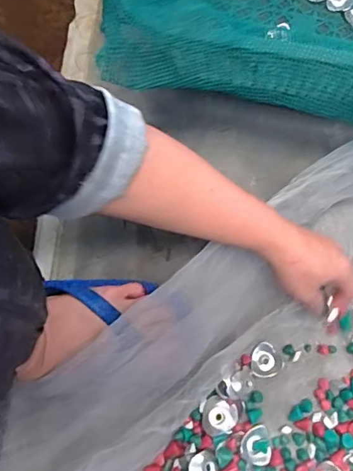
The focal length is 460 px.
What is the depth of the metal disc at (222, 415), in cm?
48.0
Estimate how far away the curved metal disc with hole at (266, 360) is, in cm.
51.2
